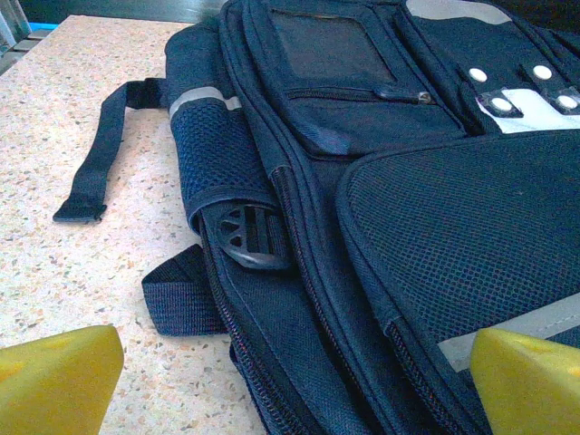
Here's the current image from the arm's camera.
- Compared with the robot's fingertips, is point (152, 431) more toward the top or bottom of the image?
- Bottom.
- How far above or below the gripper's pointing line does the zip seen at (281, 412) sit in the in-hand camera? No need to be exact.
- 38 millimetres down.
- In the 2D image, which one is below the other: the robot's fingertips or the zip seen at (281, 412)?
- The zip seen at (281, 412).
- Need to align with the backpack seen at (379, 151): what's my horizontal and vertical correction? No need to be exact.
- 45 millimetres right and 18 millimetres up.
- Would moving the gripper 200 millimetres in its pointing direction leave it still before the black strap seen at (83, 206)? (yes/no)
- No.
